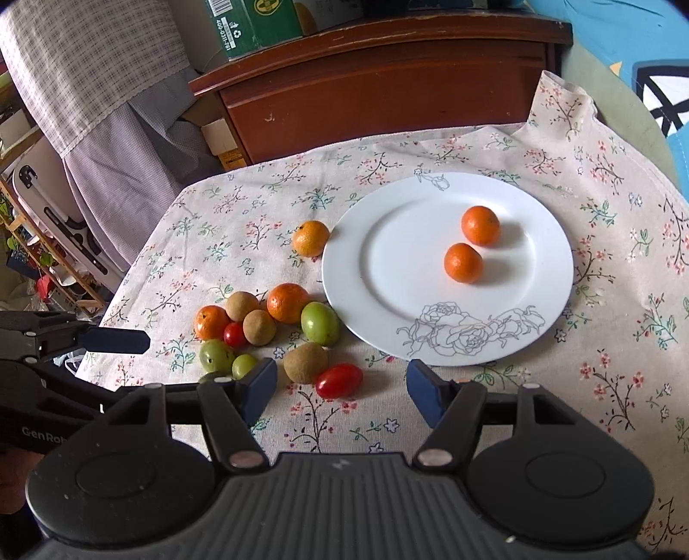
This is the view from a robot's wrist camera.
I want to know how far pixel <263, 443> is from the camera.
[1] 0.190 m [2] 0.118 m
[1] 0.190 m
Estimate the distance between the camera and pixel <141, 360>.
[1] 0.268 m [2] 0.516 m
[1] 0.268 m
Identify the one closer to the camera: pixel <532, 294> or pixel <386, 248>.
[1] pixel <532, 294> [2] pixel <386, 248>
[1] pixel <532, 294>
